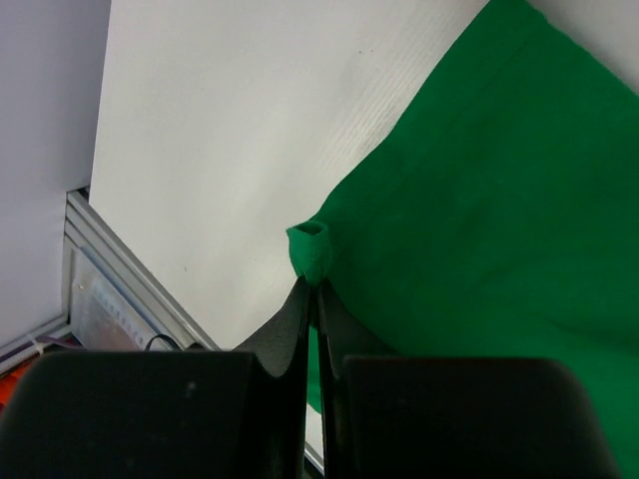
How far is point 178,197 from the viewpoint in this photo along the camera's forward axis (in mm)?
323

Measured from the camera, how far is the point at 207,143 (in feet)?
0.910

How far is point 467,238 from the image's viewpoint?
190mm

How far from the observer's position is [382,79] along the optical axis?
0.190 metres

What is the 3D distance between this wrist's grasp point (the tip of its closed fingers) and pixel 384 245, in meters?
0.078

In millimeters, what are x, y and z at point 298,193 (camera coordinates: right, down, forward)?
(-14, -31, 250)

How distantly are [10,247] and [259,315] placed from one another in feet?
1.012

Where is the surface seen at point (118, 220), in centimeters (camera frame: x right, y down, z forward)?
(-20.4, -2.2, 39.4)

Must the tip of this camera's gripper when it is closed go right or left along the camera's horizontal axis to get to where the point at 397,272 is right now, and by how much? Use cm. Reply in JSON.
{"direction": "right", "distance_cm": 4.6}

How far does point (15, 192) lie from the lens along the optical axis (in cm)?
37.5

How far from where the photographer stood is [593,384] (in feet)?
0.594

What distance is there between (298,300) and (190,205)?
228mm

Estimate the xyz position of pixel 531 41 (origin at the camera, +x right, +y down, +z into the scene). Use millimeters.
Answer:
(81, -76, 148)

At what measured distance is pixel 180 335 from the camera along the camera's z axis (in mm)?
422

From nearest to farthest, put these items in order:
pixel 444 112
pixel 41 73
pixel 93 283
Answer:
pixel 444 112 < pixel 41 73 < pixel 93 283

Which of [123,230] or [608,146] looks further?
[123,230]

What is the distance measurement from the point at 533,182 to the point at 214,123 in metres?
0.199

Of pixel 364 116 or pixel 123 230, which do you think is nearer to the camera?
pixel 364 116

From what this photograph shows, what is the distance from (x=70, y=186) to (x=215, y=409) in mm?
479

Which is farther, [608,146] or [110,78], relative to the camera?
[110,78]

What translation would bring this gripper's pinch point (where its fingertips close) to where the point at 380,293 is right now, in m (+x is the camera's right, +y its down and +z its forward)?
(0.039, 0.012, 0.079)

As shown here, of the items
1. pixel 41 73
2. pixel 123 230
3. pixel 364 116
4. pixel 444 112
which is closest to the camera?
pixel 444 112

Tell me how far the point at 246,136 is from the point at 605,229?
0.659ft

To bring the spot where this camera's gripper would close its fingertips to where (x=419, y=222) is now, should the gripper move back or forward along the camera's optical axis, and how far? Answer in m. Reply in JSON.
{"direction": "forward", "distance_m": 0.051}

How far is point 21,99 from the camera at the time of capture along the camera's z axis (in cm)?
31.2

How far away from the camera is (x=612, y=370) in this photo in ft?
0.573

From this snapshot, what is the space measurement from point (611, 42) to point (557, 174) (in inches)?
1.92
